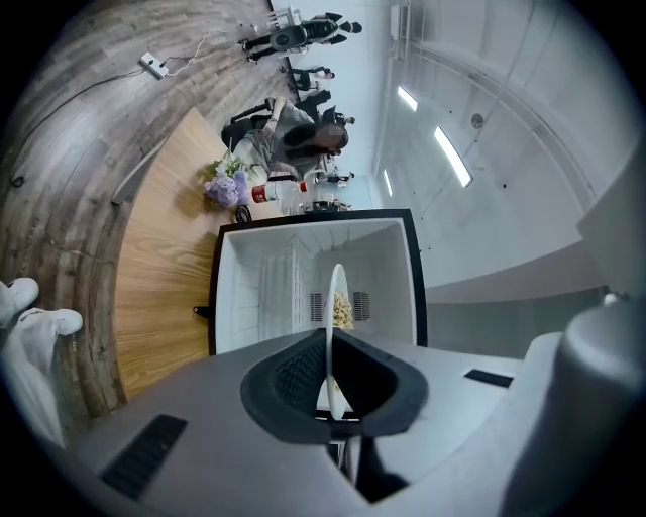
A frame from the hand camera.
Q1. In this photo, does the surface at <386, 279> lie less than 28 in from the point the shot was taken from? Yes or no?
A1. yes

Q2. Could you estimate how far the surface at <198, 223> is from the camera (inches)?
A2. 11.5 in

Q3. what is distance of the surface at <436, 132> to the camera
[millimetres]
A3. 1678 mm

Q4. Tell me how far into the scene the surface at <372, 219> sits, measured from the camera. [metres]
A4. 0.288 m

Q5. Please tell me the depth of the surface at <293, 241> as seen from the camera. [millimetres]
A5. 348 mm

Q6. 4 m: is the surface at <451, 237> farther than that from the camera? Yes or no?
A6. no

